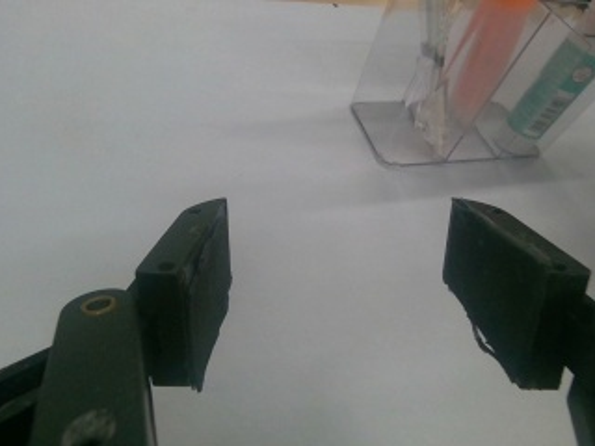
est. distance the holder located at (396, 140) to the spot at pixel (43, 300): 20.1 centimetres
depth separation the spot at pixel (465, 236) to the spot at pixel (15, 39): 14.3 centimetres
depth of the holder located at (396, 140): 24.9 centimetres
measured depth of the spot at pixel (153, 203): 18.8 centimetres
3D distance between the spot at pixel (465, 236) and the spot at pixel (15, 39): 27.5 centimetres
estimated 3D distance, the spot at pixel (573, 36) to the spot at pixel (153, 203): 21.0 centimetres
